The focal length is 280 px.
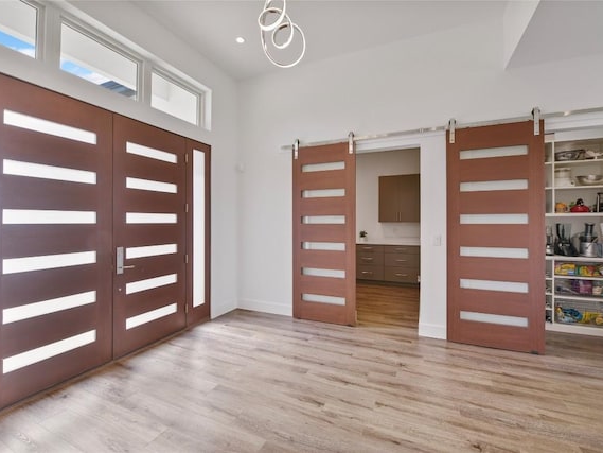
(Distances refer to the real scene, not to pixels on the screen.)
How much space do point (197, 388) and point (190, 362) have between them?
0.52m

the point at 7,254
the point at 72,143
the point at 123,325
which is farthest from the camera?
the point at 123,325

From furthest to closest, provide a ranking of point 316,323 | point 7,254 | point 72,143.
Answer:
point 316,323
point 72,143
point 7,254

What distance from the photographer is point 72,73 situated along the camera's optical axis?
2.50 metres

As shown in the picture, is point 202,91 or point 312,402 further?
point 202,91

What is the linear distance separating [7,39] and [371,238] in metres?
6.24

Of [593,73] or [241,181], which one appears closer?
[593,73]

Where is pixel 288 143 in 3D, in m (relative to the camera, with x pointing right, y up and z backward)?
(-0.19, 1.26, -4.27)

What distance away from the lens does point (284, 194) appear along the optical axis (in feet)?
14.1

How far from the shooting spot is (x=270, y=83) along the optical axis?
4.41m

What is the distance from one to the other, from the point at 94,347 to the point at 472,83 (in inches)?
192

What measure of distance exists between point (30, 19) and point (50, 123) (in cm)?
86

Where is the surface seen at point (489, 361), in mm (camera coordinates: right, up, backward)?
(1901, -1365, -2860)

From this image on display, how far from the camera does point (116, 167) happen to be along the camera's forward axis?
2.82m

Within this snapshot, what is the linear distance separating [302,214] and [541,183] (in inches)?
110

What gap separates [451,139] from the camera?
10.9 ft

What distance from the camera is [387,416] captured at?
6.64 feet

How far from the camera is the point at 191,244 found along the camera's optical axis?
3.78 meters

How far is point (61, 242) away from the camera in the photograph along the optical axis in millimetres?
2404

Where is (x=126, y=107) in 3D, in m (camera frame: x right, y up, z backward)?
(-1.83, 1.24, -2.94)

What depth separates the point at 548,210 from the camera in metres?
3.90

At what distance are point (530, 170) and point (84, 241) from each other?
14.8 ft

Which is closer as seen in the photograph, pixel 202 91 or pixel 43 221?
pixel 43 221
